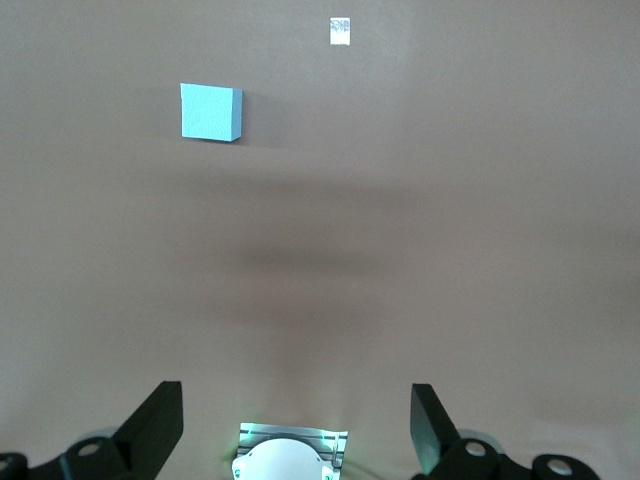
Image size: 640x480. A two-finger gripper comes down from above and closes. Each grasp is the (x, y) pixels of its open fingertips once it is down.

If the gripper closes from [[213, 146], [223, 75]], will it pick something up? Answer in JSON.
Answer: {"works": true}

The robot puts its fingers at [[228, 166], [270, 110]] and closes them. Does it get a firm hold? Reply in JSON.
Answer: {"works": false, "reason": "slips"}

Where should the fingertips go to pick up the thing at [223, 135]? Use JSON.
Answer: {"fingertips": [[195, 140], [236, 82]]}

